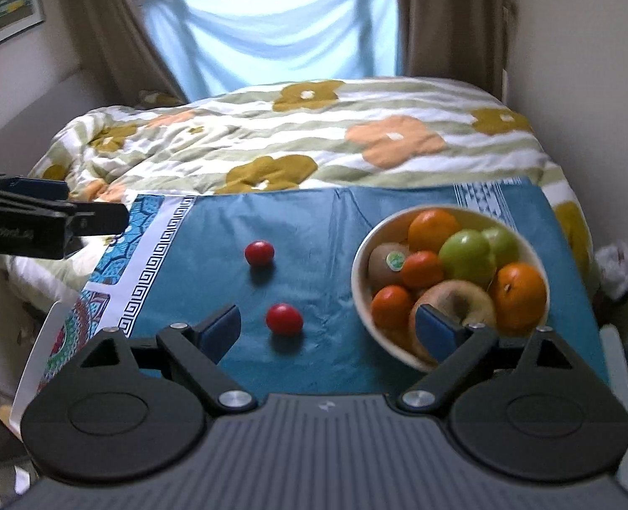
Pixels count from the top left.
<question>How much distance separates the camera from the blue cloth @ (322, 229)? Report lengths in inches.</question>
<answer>15.2 inches</answer>
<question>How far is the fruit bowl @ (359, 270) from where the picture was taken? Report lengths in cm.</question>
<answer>29.8 centimetres</answer>
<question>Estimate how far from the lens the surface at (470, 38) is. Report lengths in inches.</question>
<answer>41.1 inches</answer>
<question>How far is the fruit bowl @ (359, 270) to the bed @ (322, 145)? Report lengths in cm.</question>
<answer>64.9 centimetres</answer>
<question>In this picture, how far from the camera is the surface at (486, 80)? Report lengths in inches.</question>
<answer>45.9 inches</answer>
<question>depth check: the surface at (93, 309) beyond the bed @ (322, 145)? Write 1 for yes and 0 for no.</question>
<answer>0</answer>
